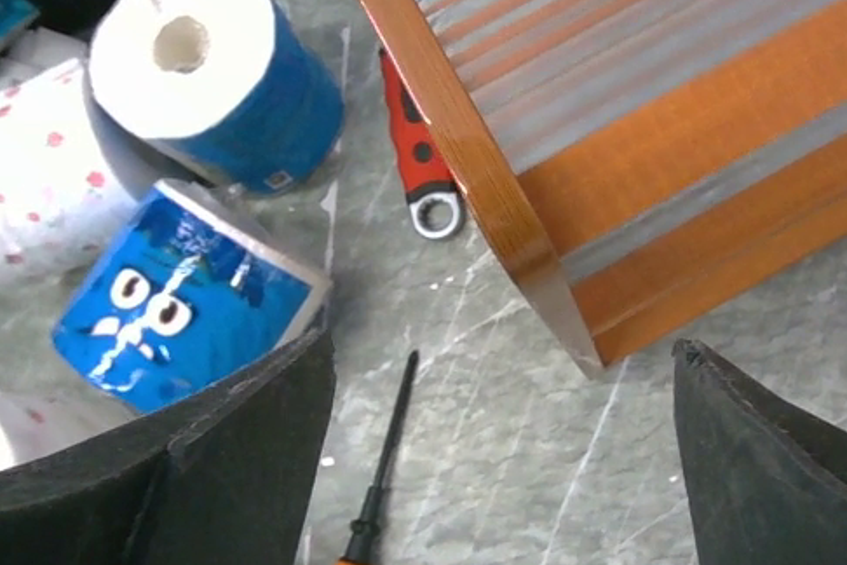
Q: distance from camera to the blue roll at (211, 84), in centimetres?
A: I'd estimate 40.3 centimetres.
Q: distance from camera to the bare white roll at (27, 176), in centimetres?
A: I'd estimate 40.7 centimetres.
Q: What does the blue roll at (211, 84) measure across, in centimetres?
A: That'd be about 10.1 centimetres.
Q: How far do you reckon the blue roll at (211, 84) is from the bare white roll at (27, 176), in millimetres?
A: About 114 millimetres.
